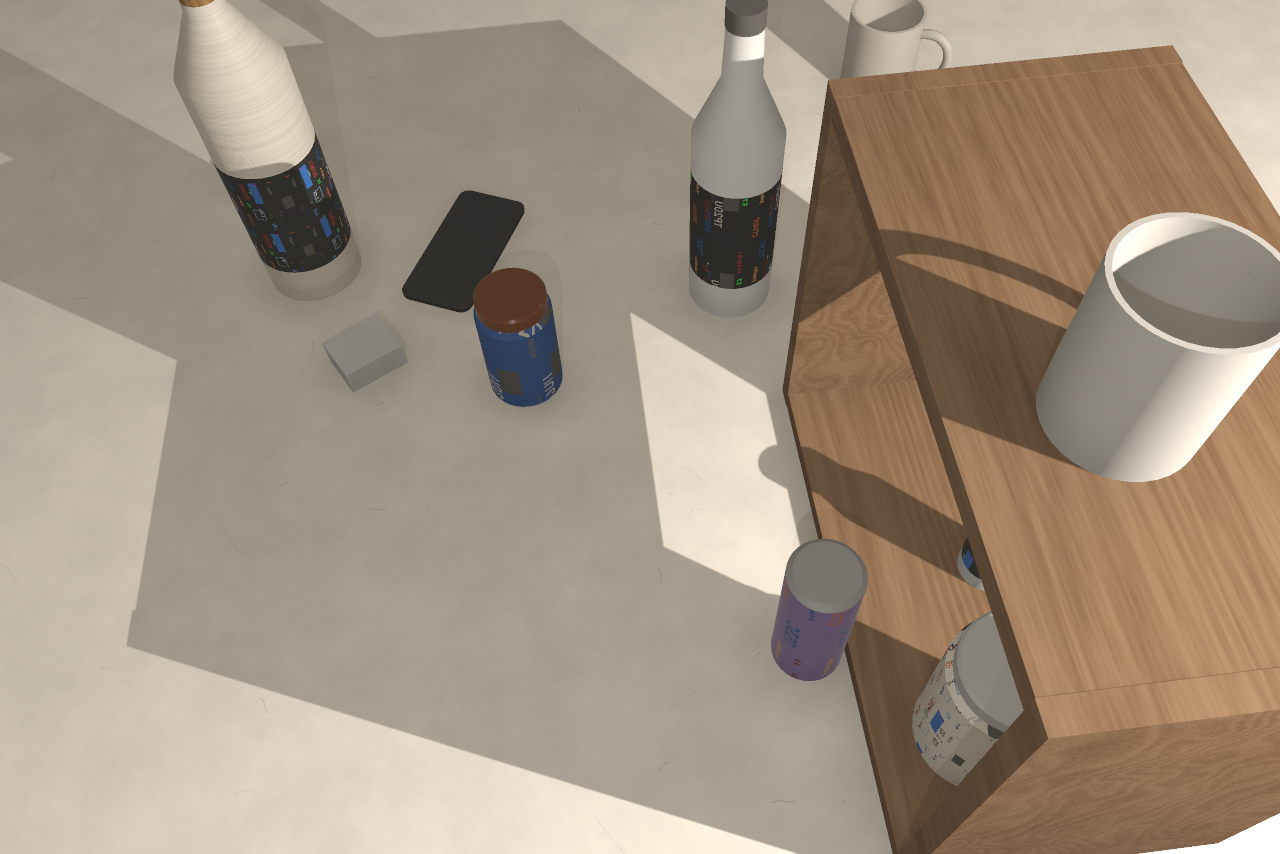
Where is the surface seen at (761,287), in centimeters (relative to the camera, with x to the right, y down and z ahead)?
(11.1, -12.7, 93.8)

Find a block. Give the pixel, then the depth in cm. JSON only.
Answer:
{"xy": [365, 352], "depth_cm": 91.2}

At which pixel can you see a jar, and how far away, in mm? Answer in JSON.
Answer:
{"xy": [518, 336], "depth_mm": 822}

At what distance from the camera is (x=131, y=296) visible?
0.99 meters

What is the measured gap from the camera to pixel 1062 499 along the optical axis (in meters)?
0.47

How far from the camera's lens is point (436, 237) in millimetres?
1012

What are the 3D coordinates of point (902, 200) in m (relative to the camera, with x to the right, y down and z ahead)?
(0.147, -0.127, 0.576)

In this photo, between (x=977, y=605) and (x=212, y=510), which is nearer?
(x=977, y=605)

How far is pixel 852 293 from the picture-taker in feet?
2.56

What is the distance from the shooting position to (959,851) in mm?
603

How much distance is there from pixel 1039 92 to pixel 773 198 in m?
0.26

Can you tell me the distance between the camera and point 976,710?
606 millimetres

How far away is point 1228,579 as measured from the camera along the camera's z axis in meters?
0.45

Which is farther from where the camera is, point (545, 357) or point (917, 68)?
point (917, 68)

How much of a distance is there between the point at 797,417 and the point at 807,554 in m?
0.22

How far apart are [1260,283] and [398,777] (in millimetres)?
612

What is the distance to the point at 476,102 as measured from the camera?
113.3 centimetres

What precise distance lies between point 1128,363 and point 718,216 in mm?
477
